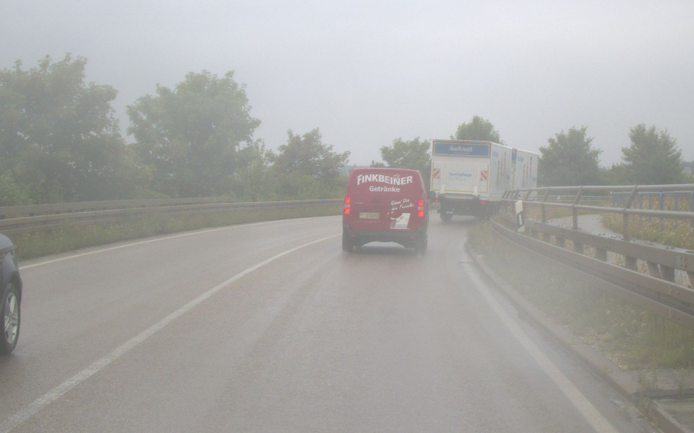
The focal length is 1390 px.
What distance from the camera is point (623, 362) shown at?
11827 millimetres

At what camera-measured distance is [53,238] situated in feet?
94.8

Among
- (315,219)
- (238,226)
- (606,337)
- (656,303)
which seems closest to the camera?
(656,303)

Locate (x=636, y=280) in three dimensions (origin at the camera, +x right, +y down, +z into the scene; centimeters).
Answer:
(308, 68, 1479)

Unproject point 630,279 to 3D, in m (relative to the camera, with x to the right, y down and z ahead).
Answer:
(2.77, 0.61, 13.57)

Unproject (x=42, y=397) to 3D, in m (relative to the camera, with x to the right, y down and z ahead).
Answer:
(-2.19, 1.30, 10.05)

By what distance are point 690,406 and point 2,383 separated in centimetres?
511

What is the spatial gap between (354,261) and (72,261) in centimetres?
637

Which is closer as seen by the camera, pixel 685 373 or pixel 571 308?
pixel 685 373

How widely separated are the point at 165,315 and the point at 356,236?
1356cm

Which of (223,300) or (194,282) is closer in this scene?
(223,300)

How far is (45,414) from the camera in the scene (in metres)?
9.35

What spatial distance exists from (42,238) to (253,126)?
1221 inches

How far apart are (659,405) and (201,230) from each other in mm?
31432

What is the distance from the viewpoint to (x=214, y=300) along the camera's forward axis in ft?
61.1

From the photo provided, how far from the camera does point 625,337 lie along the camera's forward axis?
13.2 metres

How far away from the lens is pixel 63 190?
41445mm

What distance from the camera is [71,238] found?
94.6ft

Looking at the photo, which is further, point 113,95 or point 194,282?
point 113,95

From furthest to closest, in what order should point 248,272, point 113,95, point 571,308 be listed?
point 113,95 > point 248,272 > point 571,308

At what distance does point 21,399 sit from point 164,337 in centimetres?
435

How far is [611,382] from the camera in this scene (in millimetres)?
10807

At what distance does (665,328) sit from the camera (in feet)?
39.3
